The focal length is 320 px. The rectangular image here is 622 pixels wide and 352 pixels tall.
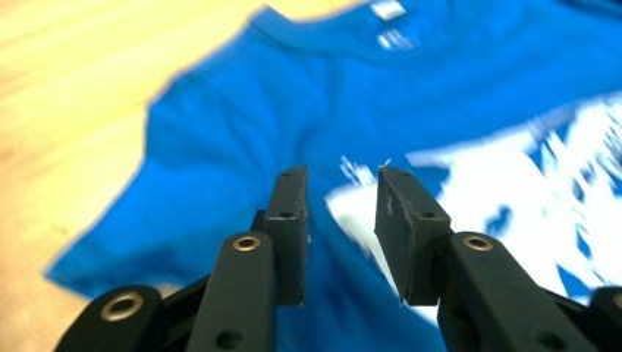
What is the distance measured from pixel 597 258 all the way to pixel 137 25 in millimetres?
283

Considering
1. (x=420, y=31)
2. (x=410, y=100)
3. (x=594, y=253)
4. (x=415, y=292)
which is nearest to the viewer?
(x=415, y=292)

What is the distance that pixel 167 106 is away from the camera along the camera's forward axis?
0.176 m

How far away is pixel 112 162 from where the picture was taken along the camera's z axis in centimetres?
16.4

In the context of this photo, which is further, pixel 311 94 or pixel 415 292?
pixel 311 94

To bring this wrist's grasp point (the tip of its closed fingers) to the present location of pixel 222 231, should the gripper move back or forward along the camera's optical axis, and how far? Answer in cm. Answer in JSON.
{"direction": "forward", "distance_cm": 2.7}

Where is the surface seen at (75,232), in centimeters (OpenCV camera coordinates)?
(-11.0, 2.6, 14.7)

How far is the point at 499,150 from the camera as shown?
152 mm

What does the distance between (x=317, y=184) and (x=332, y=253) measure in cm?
3.3

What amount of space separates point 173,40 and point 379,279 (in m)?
0.190

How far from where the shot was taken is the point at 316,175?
151 mm

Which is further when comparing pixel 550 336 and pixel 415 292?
pixel 415 292

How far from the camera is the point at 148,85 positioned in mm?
187

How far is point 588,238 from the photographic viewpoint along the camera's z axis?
13.1cm

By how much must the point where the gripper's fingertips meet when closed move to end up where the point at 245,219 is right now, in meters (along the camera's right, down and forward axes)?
(-0.038, 0.011, 0.022)

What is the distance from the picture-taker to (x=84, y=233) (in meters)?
0.146

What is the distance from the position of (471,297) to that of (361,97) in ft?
0.418

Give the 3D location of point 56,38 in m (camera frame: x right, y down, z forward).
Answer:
(-0.171, -0.092, 0.212)

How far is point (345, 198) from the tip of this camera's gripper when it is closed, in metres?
0.029

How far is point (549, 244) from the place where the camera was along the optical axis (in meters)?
0.131

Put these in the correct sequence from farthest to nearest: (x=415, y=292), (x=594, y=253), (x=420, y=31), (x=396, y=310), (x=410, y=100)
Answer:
(x=420, y=31)
(x=410, y=100)
(x=594, y=253)
(x=396, y=310)
(x=415, y=292)

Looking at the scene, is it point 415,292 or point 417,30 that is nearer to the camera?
point 415,292

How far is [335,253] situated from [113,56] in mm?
186

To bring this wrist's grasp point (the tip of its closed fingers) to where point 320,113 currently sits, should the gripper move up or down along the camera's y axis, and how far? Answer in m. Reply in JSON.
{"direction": "up", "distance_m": 0.040}

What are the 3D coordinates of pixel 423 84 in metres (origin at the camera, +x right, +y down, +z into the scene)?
(0.060, -0.050, 0.171)

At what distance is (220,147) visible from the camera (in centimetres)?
16.1
